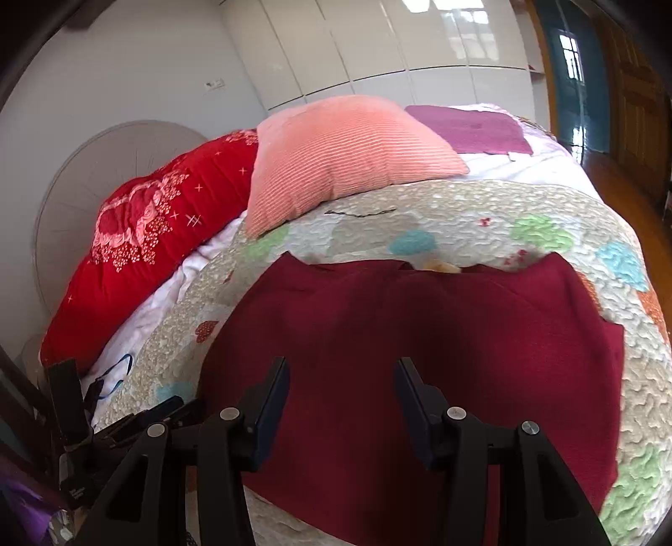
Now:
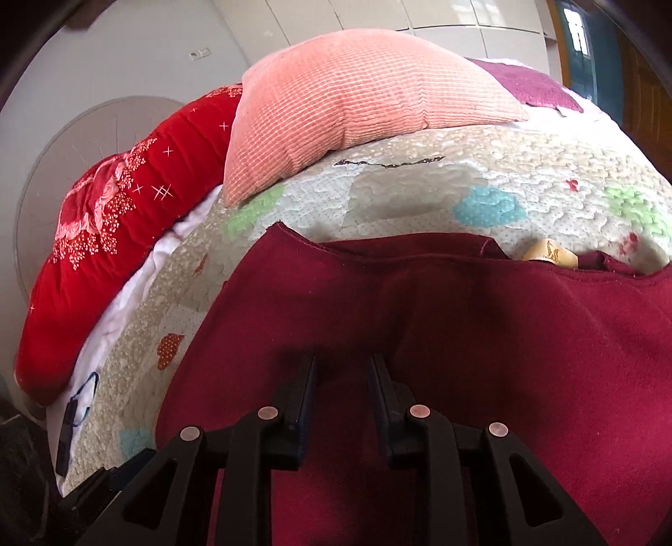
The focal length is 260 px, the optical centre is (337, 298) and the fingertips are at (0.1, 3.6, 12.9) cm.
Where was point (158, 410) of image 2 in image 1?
[197, 367]
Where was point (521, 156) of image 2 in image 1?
[452, 204]
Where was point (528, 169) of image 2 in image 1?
[455, 213]
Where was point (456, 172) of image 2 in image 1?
[400, 220]
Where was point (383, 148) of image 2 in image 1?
[358, 202]
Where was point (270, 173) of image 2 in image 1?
[280, 217]
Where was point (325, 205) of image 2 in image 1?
[316, 242]
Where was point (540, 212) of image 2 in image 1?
[448, 243]
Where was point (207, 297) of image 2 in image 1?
[235, 297]
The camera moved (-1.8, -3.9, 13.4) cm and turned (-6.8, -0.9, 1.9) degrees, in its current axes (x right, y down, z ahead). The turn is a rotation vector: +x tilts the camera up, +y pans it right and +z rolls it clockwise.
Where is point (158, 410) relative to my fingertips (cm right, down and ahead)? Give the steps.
In image 1: (197, 367)
Lens distortion: too large to triangulate
Depth ≈ 17.3 cm
Right of the camera ≈ -15.7 cm
Down from the camera ≈ 9.9 cm
Offset = (right, down, depth) − fingertips = (-15.7, 9.9, 17.3) − (0.1, 3.6, 12.9) = (-15.8, 6.3, 4.4) cm
Between the fingers? no
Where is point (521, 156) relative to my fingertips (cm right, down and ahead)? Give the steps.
In image 1: (452, 204)
Lens distortion: too large to triangulate
Depth ≈ 18.7 cm
Right of the camera ≈ 18.9 cm
Down from the camera ≈ -14.6 cm
Offset = (right, down, depth) − fingertips = (18.9, -14.6, 18.7) − (0.1, 3.6, 12.9) = (18.8, -18.2, 5.8) cm
Between the fingers? no
